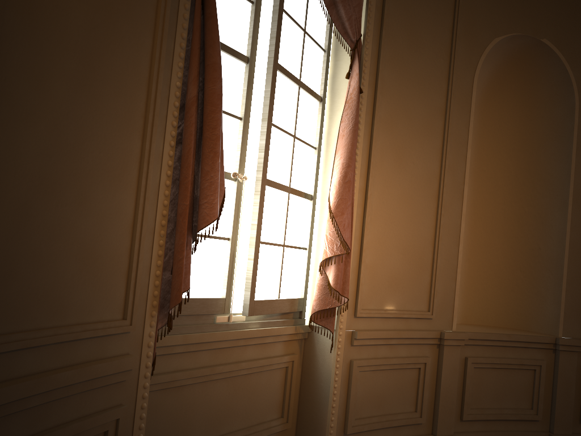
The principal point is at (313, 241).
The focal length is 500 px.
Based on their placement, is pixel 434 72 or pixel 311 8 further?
pixel 434 72

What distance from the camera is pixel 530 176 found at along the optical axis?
4.16 metres

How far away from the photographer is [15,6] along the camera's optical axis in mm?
1284

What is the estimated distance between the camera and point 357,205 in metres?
3.07

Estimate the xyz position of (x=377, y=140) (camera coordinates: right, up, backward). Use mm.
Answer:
(402, 634, -3168)

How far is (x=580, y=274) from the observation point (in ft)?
12.7

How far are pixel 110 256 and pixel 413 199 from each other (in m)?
2.17

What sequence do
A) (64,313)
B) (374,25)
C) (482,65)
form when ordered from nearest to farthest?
(64,313)
(374,25)
(482,65)

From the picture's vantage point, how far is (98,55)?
1591mm

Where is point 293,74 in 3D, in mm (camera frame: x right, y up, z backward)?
(-114, 941, -2844)

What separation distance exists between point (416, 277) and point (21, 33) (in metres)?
2.66

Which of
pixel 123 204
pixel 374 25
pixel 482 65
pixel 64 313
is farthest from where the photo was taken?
pixel 482 65

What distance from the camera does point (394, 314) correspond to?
129 inches

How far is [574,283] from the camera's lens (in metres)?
3.86

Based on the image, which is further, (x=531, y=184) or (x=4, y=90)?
(x=531, y=184)

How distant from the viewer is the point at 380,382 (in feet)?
10.6

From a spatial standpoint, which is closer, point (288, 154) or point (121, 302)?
point (121, 302)

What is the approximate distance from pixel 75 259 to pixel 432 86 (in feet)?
8.82

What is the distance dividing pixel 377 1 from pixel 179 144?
1787 millimetres

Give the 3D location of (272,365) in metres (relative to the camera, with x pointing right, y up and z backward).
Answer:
(-0.24, -0.72, -2.91)

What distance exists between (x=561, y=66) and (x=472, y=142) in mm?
859

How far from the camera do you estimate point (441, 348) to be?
3.49 metres

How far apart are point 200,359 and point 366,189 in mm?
1413
